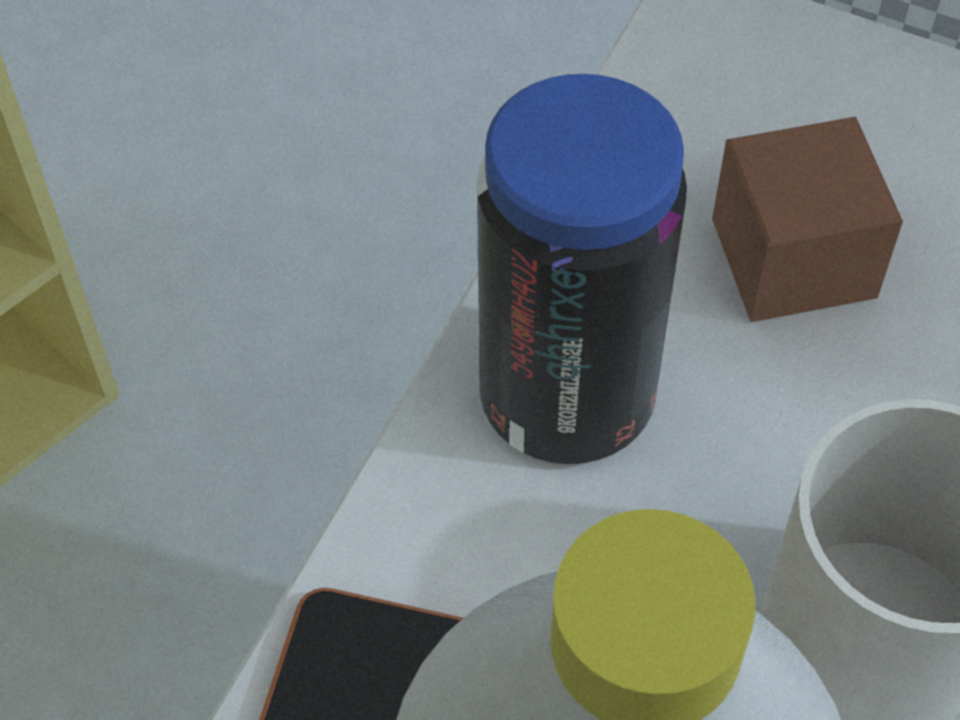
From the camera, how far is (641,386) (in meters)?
0.590

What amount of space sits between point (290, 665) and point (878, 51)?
36.9 centimetres

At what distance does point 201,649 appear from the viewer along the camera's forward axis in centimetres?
152.6

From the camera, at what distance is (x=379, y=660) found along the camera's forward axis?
1.879 ft

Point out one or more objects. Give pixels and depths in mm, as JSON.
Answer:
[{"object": "cube", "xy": [805, 218], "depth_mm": 619}]

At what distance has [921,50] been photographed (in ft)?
2.403

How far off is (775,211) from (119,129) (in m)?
1.349

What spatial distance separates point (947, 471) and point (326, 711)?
217 mm

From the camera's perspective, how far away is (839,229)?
2.022 ft

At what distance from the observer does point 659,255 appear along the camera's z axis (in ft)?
1.726

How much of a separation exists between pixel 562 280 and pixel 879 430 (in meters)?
0.111

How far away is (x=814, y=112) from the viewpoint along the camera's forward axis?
0.714 meters

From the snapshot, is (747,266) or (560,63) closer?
(747,266)

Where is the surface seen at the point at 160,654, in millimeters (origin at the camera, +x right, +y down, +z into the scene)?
(-286, 263, 1524)

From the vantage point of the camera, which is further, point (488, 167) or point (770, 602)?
point (770, 602)

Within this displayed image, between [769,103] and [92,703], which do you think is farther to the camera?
[92,703]

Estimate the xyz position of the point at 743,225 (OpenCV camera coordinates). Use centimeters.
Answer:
(9.9, -5.0, 63.9)

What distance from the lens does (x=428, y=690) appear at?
31.7 centimetres
